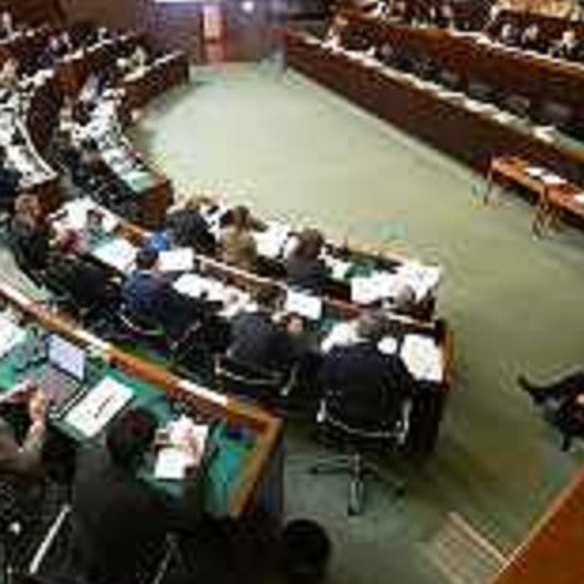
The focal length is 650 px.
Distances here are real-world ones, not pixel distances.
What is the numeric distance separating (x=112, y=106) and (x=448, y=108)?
195 inches

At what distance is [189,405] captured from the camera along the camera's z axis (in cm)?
364

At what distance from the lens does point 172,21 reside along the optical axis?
1537cm

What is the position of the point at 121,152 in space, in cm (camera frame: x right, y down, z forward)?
(-214, -176, 795)

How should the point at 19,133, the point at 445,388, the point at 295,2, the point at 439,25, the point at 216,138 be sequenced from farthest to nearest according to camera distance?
1. the point at 295,2
2. the point at 439,25
3. the point at 216,138
4. the point at 19,133
5. the point at 445,388

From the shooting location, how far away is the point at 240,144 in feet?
33.0

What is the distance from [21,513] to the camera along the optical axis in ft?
11.9

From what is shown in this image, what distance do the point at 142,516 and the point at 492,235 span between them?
550 centimetres

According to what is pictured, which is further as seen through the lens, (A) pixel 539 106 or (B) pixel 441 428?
(A) pixel 539 106

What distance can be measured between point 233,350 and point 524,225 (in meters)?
4.59

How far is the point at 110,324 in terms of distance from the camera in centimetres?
528

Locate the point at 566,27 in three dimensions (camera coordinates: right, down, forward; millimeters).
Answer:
(4655, -4521, 11023)

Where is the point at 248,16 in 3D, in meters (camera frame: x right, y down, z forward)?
(-1.09, -6.89, 15.63)

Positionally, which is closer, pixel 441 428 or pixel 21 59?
pixel 441 428

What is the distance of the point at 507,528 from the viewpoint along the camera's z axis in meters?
4.21

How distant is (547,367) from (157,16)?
43.7 feet

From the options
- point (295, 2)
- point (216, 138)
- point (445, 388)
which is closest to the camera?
point (445, 388)

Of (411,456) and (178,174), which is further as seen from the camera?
(178,174)

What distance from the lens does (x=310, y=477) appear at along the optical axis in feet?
14.5

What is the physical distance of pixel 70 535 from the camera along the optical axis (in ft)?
11.1

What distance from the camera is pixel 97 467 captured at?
291 centimetres

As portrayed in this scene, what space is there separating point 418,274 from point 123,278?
92.0 inches

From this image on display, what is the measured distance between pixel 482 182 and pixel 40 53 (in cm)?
903
